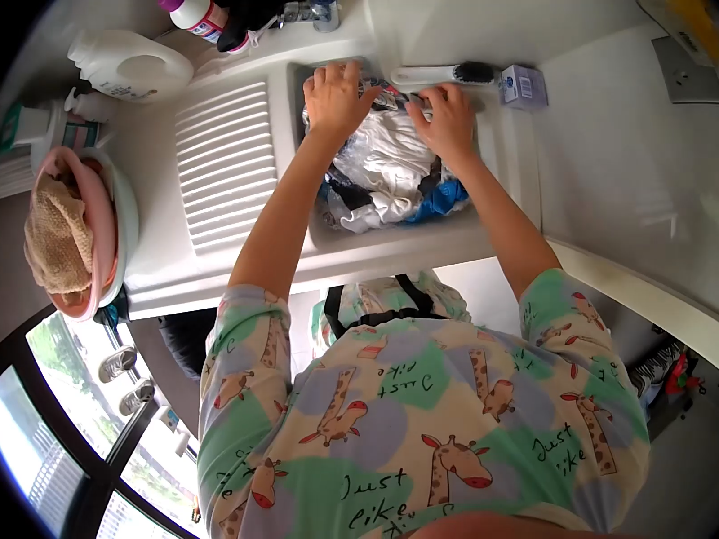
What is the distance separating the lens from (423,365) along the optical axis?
9.75 inches

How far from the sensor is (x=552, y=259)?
0.314 meters

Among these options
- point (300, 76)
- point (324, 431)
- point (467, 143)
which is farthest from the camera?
point (300, 76)

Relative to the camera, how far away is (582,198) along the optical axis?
35.4 centimetres

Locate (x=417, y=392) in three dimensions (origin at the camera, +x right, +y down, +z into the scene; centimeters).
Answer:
(4.8, 10.7, 22.0)

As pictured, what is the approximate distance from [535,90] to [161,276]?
2.713 ft

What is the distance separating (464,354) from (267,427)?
0.630 feet

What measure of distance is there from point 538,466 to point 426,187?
1.630 ft

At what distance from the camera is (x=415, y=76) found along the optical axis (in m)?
0.384

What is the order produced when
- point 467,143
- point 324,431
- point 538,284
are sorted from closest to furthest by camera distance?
point 324,431, point 538,284, point 467,143

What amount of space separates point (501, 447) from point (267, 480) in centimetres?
16.7

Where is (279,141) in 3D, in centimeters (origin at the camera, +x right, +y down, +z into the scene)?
(-14.9, -23.0, 45.0)

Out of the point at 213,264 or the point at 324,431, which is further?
the point at 213,264

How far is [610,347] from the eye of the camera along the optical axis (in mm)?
189

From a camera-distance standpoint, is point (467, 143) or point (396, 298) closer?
point (467, 143)

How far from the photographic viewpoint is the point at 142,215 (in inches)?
18.14

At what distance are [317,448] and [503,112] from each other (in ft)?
1.929

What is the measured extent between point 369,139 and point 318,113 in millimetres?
148

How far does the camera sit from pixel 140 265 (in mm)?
491

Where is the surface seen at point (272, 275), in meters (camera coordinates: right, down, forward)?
(-0.100, 0.006, 0.308)

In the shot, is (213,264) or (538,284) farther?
(213,264)

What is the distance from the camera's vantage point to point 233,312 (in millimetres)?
258

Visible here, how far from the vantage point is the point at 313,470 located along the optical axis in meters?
0.156
